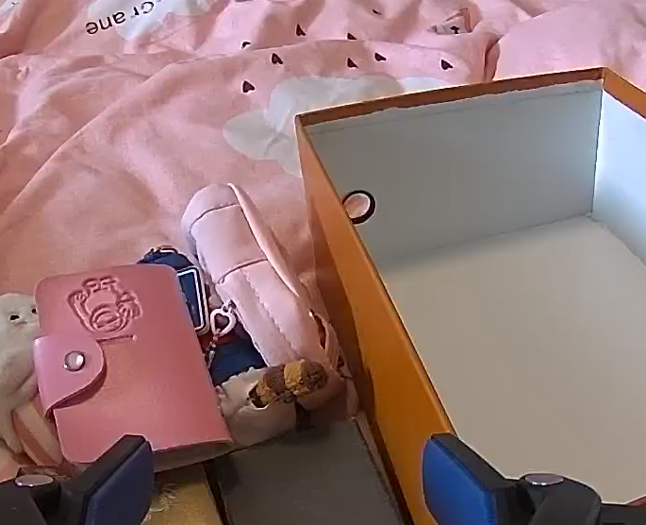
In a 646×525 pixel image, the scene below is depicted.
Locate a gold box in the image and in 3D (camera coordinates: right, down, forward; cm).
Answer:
(181, 518), at (-5.9, 10.8, 28.1)

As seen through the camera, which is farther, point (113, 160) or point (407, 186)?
point (113, 160)

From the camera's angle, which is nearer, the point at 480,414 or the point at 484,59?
the point at 480,414

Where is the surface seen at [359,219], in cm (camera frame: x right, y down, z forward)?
(2.4, -2.8, 45.4)

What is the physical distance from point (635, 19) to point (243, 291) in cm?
48.9

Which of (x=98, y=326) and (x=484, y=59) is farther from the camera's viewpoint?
(x=484, y=59)

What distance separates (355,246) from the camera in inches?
11.33

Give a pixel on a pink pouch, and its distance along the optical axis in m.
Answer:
(238, 255), 0.346 m

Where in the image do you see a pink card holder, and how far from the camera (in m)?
[127, 360], 0.304 m

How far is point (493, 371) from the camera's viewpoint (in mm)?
381

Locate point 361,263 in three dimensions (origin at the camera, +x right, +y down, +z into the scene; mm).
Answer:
(15, 1, 281)

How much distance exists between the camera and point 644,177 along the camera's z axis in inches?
16.33

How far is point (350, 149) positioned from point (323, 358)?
5.94 inches

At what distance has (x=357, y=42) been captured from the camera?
67.8cm

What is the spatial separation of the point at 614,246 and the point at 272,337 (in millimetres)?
267

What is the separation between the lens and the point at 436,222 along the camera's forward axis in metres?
0.466

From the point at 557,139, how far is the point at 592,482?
0.237m

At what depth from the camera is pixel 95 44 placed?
0.739m

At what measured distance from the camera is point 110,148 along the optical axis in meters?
0.531

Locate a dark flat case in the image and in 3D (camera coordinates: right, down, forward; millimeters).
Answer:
(311, 490), at (-4, 100, 300)

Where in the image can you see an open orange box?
(368, 312)

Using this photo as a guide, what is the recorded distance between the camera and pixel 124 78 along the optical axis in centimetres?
63.3
